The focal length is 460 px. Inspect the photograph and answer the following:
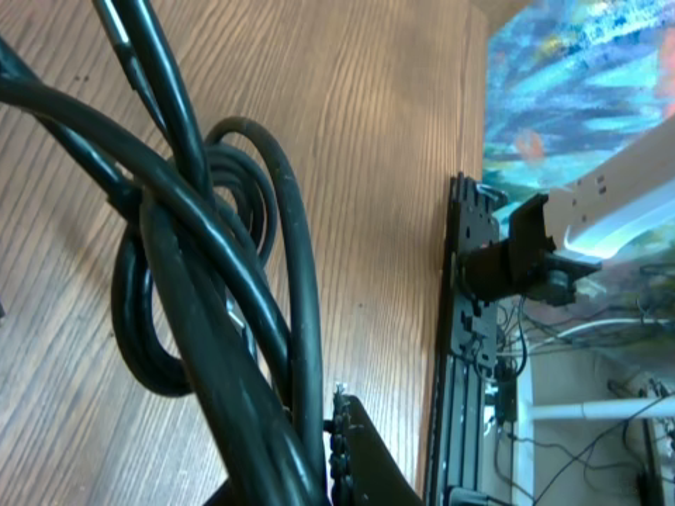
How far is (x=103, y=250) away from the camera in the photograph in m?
0.36

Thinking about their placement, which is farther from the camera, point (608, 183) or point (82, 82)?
point (82, 82)

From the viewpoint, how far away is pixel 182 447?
0.35 metres

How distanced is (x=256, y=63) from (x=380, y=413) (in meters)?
0.40

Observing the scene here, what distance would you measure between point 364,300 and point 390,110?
0.27 metres

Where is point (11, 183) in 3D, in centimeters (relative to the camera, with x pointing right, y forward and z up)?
(-25.1, 34.3, 5.4)

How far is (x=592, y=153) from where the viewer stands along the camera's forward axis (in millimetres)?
1125

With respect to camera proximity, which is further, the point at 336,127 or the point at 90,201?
the point at 336,127

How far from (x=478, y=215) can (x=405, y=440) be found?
0.971 feet

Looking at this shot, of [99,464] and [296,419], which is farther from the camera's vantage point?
[99,464]

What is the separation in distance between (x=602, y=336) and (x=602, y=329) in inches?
1.59

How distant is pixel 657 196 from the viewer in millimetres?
319

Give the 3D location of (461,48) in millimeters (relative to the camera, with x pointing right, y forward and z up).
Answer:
(205, 758, 339)

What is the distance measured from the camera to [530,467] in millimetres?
1704

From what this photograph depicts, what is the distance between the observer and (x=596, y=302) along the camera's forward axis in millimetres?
1762

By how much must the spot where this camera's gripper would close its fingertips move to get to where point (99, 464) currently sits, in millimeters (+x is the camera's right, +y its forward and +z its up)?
(-165, 221, -116)

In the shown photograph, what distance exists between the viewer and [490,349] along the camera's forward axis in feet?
1.72

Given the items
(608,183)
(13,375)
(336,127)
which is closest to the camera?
(13,375)

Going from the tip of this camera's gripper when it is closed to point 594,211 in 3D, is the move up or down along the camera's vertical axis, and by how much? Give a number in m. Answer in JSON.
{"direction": "up", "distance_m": 0.067}

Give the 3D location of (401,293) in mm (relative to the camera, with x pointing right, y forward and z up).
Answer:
(72, 518, -45)

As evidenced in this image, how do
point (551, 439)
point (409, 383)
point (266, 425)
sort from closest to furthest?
point (266, 425) < point (409, 383) < point (551, 439)

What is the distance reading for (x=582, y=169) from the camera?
3.841 feet

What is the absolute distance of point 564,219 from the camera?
0.39 metres

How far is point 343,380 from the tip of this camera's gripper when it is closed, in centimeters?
35.9

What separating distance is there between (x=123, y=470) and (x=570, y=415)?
1681 mm

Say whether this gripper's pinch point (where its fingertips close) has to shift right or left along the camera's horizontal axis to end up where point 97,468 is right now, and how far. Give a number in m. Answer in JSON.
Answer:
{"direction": "left", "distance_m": 0.166}

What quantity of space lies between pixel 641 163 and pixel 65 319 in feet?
1.42
